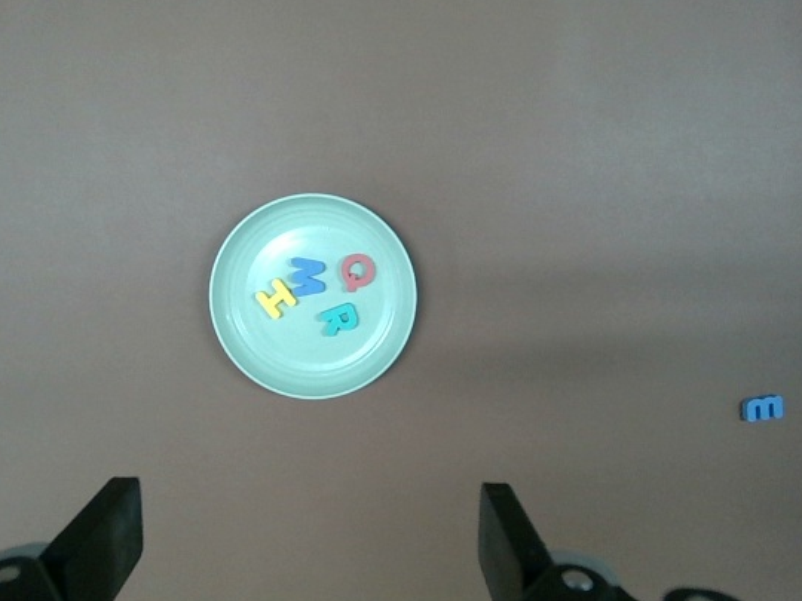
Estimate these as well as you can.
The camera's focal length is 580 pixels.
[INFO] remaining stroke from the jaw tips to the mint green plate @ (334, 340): 16.2in
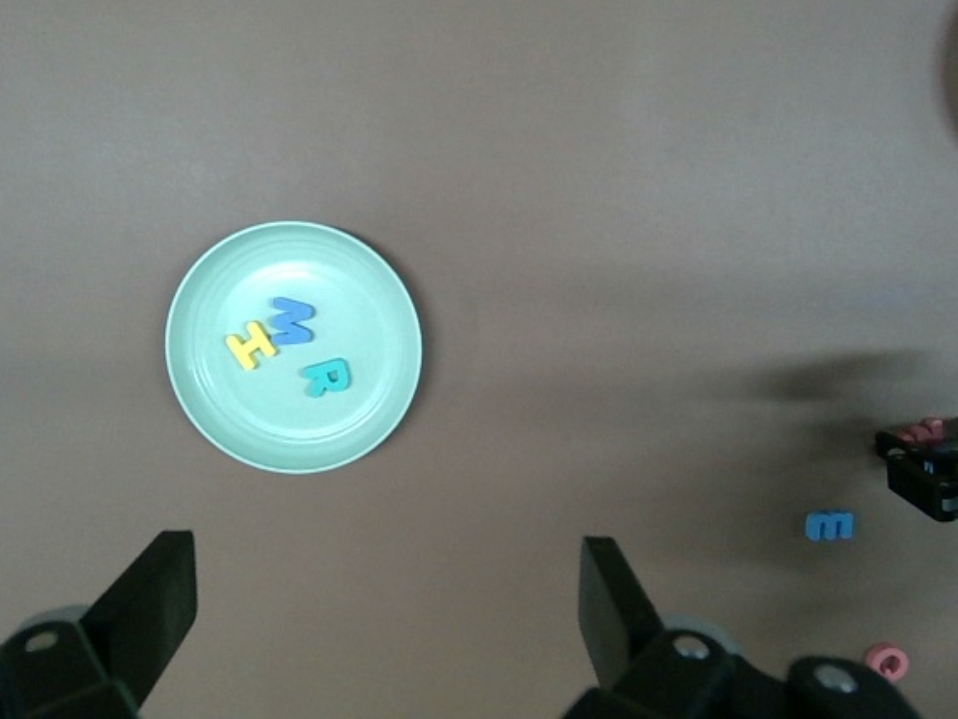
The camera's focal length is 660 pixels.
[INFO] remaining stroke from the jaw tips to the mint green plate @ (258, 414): 14.4in
